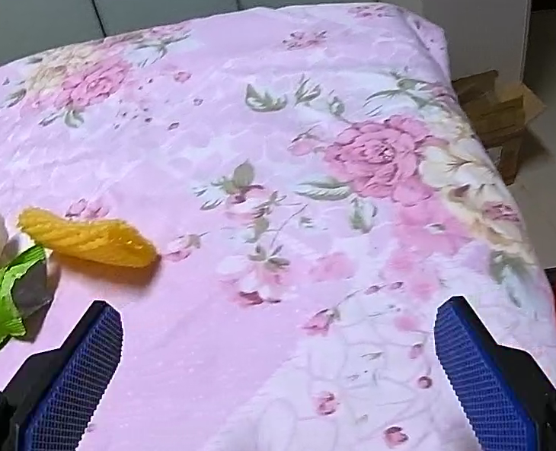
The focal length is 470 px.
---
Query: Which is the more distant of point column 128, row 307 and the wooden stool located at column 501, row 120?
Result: wooden stool located at column 501, row 120
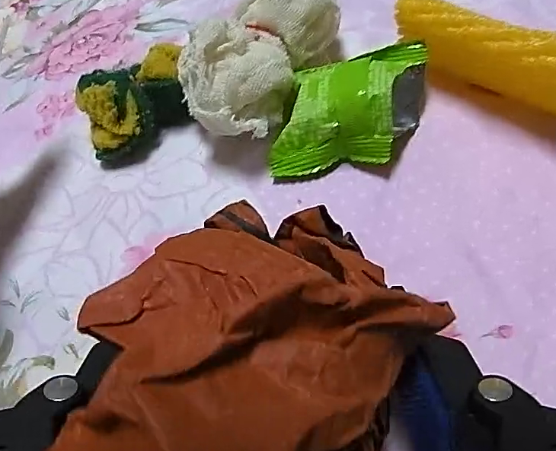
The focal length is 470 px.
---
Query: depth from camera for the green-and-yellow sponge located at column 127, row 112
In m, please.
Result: 0.180
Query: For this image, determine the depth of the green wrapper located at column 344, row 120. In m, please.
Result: 0.156
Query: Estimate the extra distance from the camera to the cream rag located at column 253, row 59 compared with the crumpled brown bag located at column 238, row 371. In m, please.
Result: 0.084
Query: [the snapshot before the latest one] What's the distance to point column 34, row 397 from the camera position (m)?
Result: 0.076
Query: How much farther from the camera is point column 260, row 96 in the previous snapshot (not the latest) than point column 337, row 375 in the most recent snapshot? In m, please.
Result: 0.270
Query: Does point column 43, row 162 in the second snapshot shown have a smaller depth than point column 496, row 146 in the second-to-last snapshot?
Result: Yes
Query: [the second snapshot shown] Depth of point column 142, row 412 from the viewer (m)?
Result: 0.068
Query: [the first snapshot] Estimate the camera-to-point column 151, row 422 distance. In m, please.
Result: 0.193
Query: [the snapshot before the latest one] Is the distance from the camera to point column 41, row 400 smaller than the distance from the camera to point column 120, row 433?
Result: Yes
